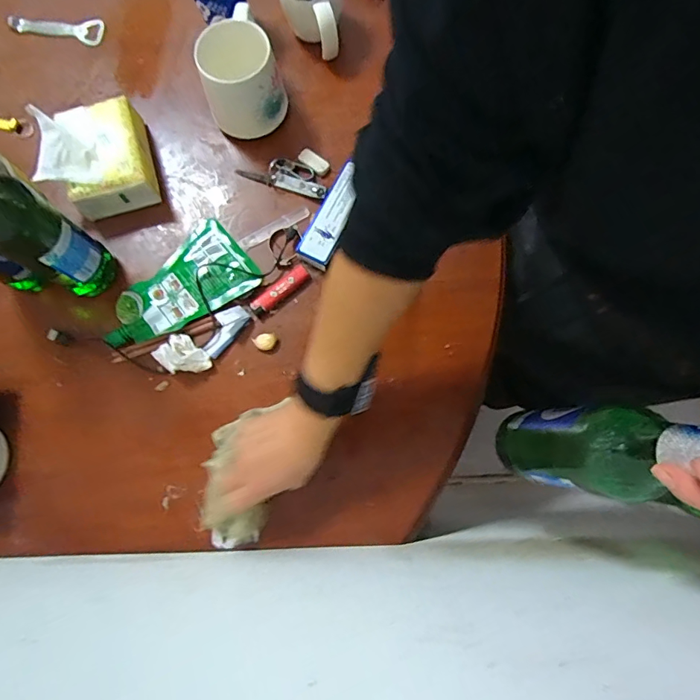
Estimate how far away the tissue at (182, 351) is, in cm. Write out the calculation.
Edge pixels: (169, 335), (205, 371)
Actual span across the view ≈ 5.9 cm
Span in the image = √((205 - 169)² + (371 - 335)²) = 51 px
Focal length ≈ 450 px
Depth = focal length × actual span / span in the image = 450 × 5.9 / 51 = 52.1 cm
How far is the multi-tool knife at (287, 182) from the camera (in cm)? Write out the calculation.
Edge pixels: (235, 169), (324, 197)
Actual span across the view ≈ 12.1 cm
Span in the image = √((324 - 235)² + (197 - 169)²) = 93 px
Depth = focal length × actual span / span in the image = 450 × 12.1 / 93 = 58.5 cm
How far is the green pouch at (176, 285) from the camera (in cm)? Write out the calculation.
Edge pixels: (113, 348), (235, 240)
Actual span across the view ≈ 19.9 cm
Span in the image = √((235 - 113)² + (348 - 240)²) = 163 px
Depth = focal length × actual span / span in the image = 450 × 19.9 / 163 = 54.9 cm
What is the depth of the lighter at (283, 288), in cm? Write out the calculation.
Edge pixels: (254, 312), (306, 268)
Actual span across the view ≈ 8.4 cm
Span in the image = √((306 - 254)² + (312 - 268)²) = 68 px
Depth = focal length × actual span / span in the image = 450 × 8.4 / 68 = 55.6 cm
